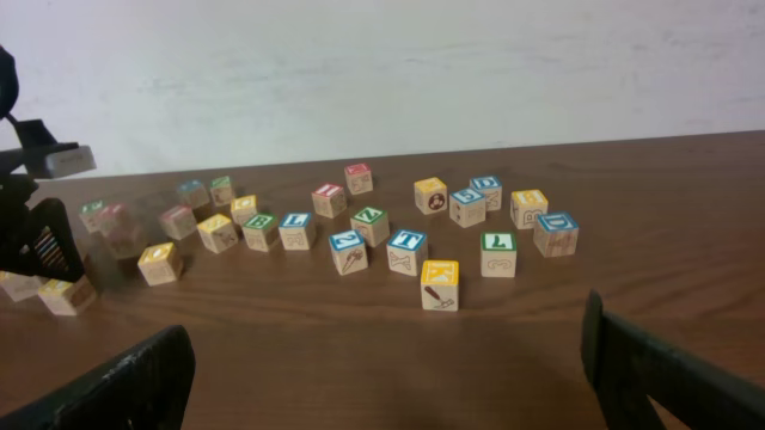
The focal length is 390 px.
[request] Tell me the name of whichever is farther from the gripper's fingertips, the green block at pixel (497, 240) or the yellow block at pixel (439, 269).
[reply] The green block.
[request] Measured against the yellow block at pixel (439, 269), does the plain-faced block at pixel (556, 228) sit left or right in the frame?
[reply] Right.
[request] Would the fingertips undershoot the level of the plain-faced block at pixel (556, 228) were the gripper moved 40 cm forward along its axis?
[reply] No.
